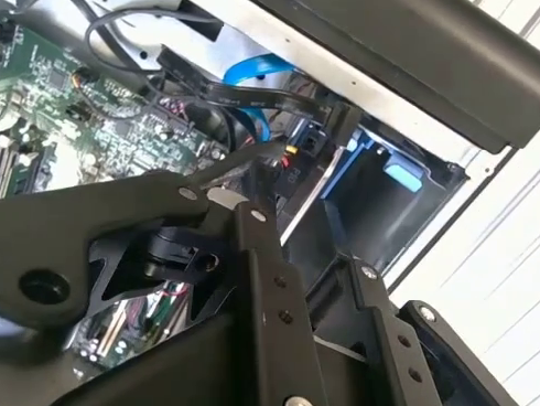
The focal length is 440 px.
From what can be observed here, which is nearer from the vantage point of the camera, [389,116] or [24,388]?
[24,388]

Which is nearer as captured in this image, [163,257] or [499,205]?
[163,257]

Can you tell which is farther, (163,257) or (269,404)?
(163,257)

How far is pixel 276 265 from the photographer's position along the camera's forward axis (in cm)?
9.6

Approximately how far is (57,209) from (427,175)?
0.148 metres

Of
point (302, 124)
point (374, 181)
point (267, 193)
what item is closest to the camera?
point (267, 193)

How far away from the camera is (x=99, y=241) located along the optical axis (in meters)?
0.084

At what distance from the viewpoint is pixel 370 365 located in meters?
0.088

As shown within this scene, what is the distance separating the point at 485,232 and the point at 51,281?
1.164ft

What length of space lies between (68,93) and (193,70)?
0.734ft

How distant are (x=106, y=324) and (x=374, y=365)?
390 mm

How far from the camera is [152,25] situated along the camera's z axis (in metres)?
0.237

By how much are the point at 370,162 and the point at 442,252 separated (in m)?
0.185

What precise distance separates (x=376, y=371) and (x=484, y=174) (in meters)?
0.111

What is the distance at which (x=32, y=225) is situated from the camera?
76mm

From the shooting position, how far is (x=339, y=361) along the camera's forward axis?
0.286 feet

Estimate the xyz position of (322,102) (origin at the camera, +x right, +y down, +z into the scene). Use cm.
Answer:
(1.9, -3.7, 16.3)

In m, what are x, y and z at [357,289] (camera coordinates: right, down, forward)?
(0.023, 0.022, 0.111)

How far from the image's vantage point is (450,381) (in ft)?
0.330

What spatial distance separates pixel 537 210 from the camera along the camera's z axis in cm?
33.8

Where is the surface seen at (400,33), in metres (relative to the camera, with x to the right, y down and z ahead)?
(0.045, -0.058, 0.152)

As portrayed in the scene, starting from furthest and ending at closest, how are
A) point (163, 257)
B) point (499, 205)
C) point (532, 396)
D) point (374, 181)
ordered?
point (532, 396)
point (499, 205)
point (374, 181)
point (163, 257)

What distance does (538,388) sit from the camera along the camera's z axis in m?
0.405
